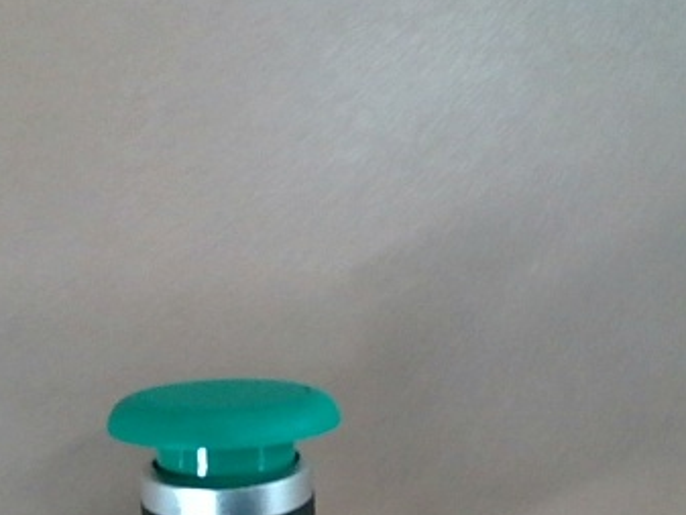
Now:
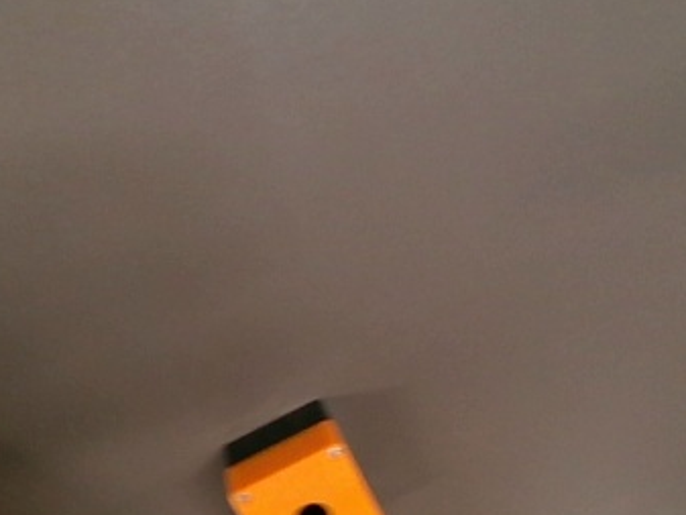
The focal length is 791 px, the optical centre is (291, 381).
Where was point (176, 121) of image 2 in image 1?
[452, 385]
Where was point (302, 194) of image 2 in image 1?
out of view
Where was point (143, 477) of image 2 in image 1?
out of view
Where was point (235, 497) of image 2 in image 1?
out of view
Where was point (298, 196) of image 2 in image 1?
out of view
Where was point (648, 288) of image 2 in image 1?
out of view
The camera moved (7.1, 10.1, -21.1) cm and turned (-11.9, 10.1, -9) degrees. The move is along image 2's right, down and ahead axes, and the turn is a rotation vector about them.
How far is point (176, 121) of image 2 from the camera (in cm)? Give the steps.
Same point in image 1: (452, 385)
Lens distortion: small
Without the rotation = (452, 385) rotated by (11.9, -10.1, 9) degrees = (322, 235)
Shift in x = 322 - 176 = 146 px
Pixels from centre = 322 - 291 = 31 px
Depth = (focal length × move right - pixels from centre × move ahead) / shift = (791 × 7.1 - 31 × (-21.1)) / 146 = (5616.1 - (-654.1)) / 146 = 6270.2 / 146 = 42.9 cm
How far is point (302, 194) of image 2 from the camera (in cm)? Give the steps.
Same point in image 1: out of view, so can't triangulate
Estimated depth ≈ 45.2 cm
